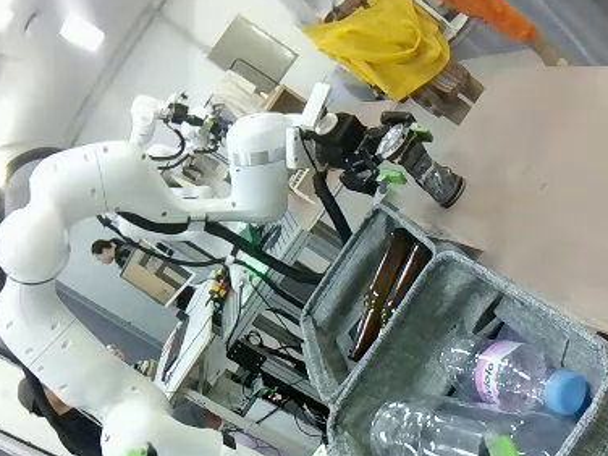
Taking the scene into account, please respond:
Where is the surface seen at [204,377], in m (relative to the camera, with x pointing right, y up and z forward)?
(-0.432, -0.641, 2.456)

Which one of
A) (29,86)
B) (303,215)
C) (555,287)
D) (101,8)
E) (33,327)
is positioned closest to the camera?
(555,287)

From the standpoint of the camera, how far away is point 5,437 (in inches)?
130.00

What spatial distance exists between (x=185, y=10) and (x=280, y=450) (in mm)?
4616

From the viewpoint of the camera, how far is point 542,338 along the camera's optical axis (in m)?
0.476

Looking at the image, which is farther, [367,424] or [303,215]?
[303,215]

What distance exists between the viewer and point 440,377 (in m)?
0.574

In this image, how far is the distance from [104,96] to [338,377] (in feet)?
17.451

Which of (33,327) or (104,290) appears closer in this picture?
(33,327)

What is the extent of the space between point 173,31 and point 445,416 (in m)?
5.678

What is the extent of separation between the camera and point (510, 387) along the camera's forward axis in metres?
0.434

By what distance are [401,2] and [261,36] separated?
3.700 m

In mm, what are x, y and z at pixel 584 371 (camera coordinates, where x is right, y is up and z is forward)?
(214, -104, 403)

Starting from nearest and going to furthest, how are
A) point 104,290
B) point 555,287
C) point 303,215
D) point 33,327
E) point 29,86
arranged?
point 555,287 < point 33,327 < point 303,215 < point 29,86 < point 104,290

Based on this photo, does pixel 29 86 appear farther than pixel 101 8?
No

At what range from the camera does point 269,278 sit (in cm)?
231.8

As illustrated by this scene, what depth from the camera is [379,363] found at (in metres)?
0.569

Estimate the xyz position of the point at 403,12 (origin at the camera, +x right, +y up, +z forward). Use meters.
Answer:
(0.405, 0.900, 2.309)

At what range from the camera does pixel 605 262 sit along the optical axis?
48.5 centimetres

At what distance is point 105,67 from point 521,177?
193.98 inches

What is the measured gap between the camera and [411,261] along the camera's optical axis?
0.723 m

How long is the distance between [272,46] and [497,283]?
224.89 inches

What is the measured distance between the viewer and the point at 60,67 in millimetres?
4082
